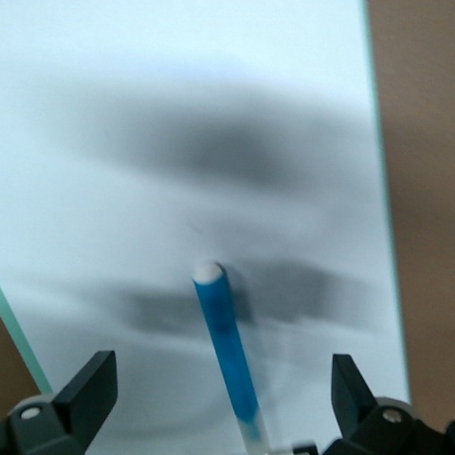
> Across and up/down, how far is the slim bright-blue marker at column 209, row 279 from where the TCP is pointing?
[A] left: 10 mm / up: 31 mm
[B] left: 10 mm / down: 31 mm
A
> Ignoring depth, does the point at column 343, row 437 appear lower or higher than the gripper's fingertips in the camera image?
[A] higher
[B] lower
B
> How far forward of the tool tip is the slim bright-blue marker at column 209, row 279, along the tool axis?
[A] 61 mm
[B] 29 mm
B
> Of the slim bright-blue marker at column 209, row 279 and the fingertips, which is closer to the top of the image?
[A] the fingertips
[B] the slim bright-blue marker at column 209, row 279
B
